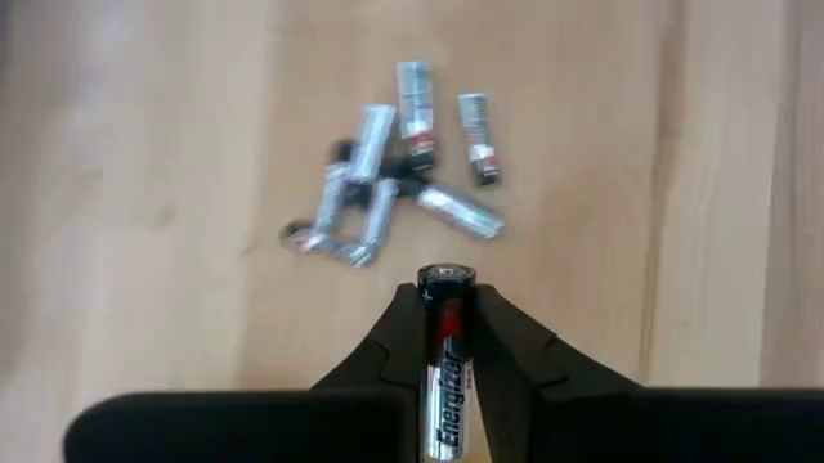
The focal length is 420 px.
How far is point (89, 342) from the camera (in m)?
0.222
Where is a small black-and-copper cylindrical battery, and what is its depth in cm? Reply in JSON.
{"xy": [444, 278], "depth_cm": 10.2}
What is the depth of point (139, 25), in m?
0.230
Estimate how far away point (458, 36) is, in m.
0.203
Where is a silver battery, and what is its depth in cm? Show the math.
Location: (439, 198)
Endpoints: (423, 190), (500, 233)
Size in the image = √((500 − 423)² + (233 − 190)²) = 88 px
Real size ≈ 4.0 cm
Distance = focal length × real size ÷ size in the image = 420 × 4.0 ÷ 88 = 19.1 cm
